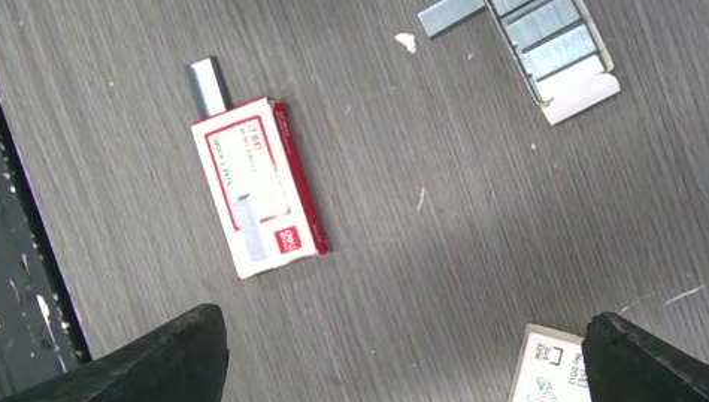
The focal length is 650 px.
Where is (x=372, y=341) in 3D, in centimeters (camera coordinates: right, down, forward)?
(0.8, 6.2, 28.1)

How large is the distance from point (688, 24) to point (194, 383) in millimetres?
225

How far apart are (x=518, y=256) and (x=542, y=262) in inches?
0.40

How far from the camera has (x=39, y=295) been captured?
322mm

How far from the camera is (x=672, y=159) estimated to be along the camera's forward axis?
0.810 feet

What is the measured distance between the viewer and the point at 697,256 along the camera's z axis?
245mm

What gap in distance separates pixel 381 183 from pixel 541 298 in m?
0.083

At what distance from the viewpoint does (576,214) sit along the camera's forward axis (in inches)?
10.12

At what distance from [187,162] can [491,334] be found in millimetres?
155

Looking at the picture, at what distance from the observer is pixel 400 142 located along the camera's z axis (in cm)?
27.5

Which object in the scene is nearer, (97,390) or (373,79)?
(97,390)

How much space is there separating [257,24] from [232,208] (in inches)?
3.16

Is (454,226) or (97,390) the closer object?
(97,390)

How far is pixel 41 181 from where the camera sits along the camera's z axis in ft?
1.045

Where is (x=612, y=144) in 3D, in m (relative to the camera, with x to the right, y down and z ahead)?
(0.104, -0.023, 0.253)

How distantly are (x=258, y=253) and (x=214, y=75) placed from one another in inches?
3.20

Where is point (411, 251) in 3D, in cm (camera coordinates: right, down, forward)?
(2.5, 2.2, 27.5)

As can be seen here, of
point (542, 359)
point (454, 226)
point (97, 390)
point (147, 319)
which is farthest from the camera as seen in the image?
point (147, 319)

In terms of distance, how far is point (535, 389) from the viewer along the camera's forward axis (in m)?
0.247

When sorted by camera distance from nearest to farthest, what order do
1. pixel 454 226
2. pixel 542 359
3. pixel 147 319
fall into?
1. pixel 542 359
2. pixel 454 226
3. pixel 147 319

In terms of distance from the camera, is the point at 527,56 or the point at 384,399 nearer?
the point at 527,56

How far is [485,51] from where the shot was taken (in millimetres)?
264

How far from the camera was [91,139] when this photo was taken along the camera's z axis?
311 millimetres
